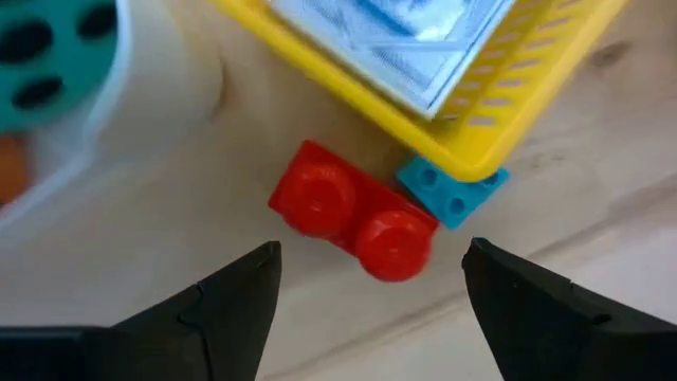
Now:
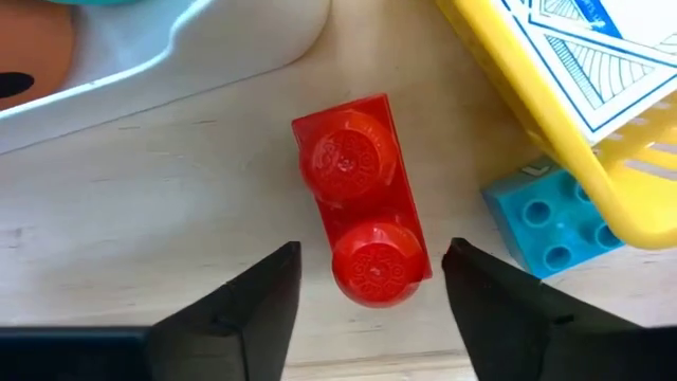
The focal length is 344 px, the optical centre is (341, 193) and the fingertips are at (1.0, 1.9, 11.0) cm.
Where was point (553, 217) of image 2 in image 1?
[441, 178]
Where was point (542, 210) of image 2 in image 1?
[431, 174]
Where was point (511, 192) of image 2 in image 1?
[403, 169]
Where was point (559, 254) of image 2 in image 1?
[458, 204]
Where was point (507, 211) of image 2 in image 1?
[406, 183]
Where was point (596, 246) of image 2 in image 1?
[482, 189]
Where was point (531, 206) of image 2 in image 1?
[423, 175]
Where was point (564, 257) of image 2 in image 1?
[461, 205]
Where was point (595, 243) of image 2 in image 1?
[480, 187]
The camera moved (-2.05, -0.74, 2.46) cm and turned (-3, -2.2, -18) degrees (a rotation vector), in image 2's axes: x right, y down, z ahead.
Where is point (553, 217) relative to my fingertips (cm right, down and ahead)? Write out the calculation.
Same point in image 1: (441, 178)
Lens distortion: small
Corrected for the turn = (441, 178) rotated by (3, 2.2, 18) degrees = (458, 194)
Shift in x = 458 - 553 = -95 px
Pixels from centre = 458 - 341 = 117 px
Depth = (focal length · move right - pixels from centre · move ahead) / shift = (344 · (-2.05) - 117 · 2.46) / (-95) = (-705.2 - 287.82) / (-95) = -993.02 / (-95) = 10.5 cm
Right of the camera = (x - centre x) · depth / focal length = (553 - 341) · 10.5 / 344 = 6.5 cm
Down from the camera = (y - centre y) · depth / focal length = (217 - 193) · 10.5 / 344 = 0.7 cm
Offset = (right, down, depth) - fingertips = (6.5, 0.7, 10.5) - (1.0, 1.9, 11.0) = (5.5, -1.2, -0.5) cm
Between the fingers? no
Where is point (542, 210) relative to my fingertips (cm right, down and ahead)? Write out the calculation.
Same point in image 1: (431, 174)
Lens distortion: small
Corrected for the turn = (431, 174) rotated by (3, 2.2, 18) degrees = (450, 187)
Shift in x = 450 - 542 = -92 px
Pixels from centre = 450 - 341 = 109 px
Depth = (focal length · move right - pixels from centre · move ahead) / shift = (344 · (-2.05) - 109 · 2.46) / (-92) = (-705.2 - 268.14) / (-92) = -973.34 / (-92) = 10.6 cm
Right of the camera = (x - centre x) · depth / focal length = (542 - 341) · 10.6 / 344 = 6.2 cm
Down from the camera = (y - centre y) · depth / focal length = (210 - 193) · 10.6 / 344 = 0.5 cm
Offset = (right, down, depth) - fingertips = (6.2, 0.5, 10.6) - (1.0, 1.9, 11.0) = (5.2, -1.4, -0.4) cm
Between the fingers? no
